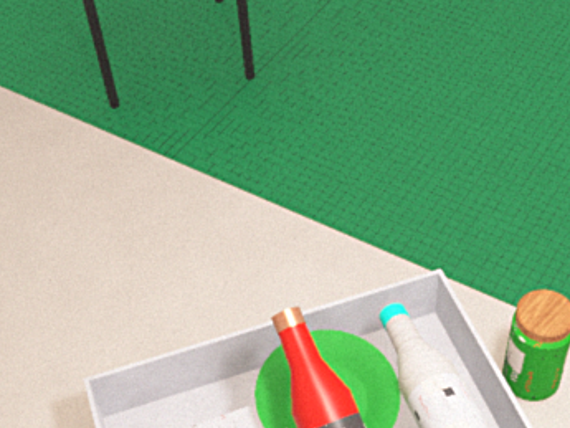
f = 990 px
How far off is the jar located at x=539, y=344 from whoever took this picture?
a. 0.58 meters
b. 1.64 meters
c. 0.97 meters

c

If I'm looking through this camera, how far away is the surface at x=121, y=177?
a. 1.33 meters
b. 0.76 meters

a

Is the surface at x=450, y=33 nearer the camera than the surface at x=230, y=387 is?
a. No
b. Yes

a

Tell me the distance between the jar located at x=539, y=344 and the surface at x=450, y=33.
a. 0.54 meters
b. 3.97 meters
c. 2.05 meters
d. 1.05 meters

c

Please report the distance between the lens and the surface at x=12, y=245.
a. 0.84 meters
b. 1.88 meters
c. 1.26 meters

c

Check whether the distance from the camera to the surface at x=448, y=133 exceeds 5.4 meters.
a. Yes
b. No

b

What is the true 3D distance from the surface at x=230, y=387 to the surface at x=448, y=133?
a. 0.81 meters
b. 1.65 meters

b

